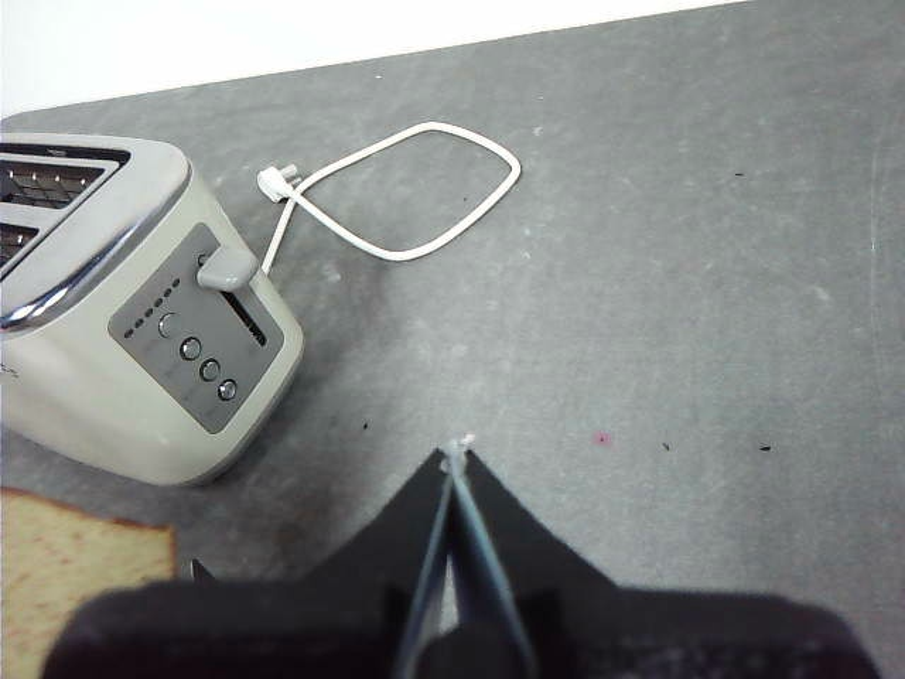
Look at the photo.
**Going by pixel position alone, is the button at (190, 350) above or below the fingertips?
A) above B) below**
A) above

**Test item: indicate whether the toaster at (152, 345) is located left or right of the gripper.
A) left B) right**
A) left

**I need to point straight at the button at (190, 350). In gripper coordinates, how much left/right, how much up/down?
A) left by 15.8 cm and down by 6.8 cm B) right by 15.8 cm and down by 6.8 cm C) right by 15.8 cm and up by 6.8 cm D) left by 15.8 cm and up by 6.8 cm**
A) left by 15.8 cm and down by 6.8 cm

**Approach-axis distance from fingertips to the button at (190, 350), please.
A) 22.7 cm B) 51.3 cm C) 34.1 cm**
A) 22.7 cm

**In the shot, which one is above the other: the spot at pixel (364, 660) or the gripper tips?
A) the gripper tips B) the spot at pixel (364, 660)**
A) the gripper tips

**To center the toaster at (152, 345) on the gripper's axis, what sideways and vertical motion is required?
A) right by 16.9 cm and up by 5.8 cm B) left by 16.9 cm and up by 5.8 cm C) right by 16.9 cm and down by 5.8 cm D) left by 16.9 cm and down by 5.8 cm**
D) left by 16.9 cm and down by 5.8 cm

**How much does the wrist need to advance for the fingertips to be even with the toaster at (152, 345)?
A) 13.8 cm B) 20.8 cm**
B) 20.8 cm

